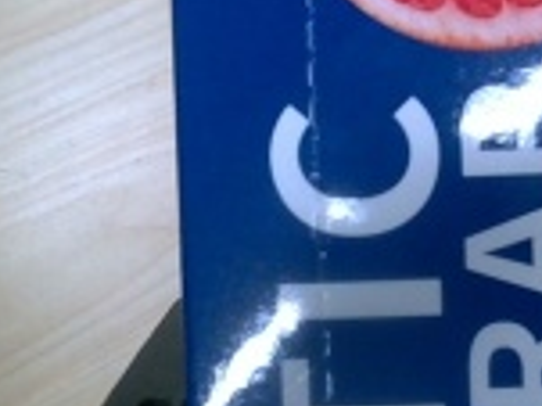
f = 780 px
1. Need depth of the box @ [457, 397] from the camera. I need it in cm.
about 6.6 cm
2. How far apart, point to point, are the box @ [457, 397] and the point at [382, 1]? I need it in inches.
about 1.4 in
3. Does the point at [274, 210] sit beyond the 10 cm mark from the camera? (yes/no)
no
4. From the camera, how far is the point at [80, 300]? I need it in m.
about 0.282 m
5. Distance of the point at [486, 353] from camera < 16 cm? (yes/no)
yes
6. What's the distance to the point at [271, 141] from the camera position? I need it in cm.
about 7.0 cm
